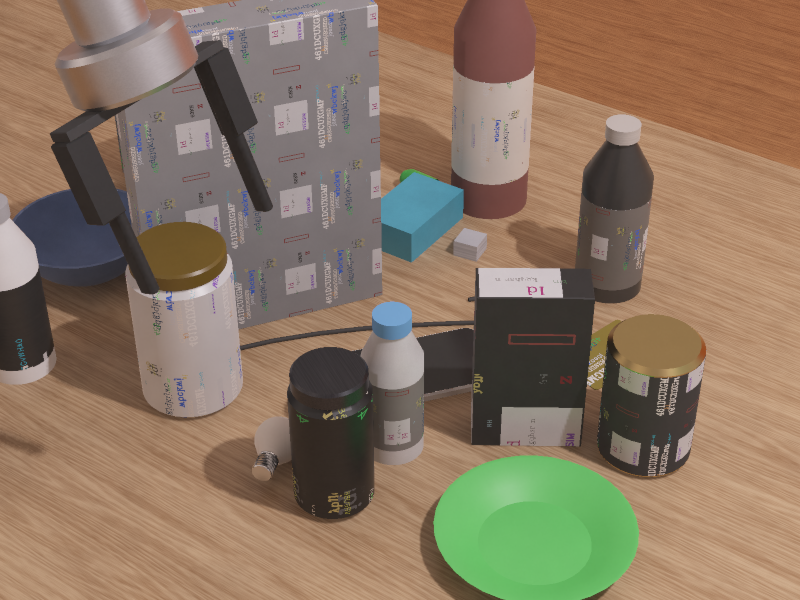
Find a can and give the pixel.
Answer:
[650,394]

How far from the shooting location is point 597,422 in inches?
46.27

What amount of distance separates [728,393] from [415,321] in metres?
0.279

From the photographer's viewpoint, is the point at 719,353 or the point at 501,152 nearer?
the point at 719,353

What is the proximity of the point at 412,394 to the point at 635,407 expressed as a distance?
168 millimetres

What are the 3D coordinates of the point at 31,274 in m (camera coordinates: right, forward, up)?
(-0.299, 1.169, 0.021)

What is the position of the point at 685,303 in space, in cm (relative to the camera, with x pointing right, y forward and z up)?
(25.8, 130.2, -0.3)

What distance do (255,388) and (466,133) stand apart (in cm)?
33.3

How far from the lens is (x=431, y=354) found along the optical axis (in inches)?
48.54

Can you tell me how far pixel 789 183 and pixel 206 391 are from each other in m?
0.655

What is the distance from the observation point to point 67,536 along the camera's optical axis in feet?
3.535

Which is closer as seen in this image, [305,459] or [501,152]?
[305,459]

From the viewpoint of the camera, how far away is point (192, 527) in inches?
42.68

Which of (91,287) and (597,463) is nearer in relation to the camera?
(597,463)

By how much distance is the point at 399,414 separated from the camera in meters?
1.105

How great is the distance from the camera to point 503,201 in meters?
1.401

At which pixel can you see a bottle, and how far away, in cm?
(615, 212), 124.3 cm

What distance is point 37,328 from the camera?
1196mm

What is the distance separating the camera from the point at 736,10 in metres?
3.487
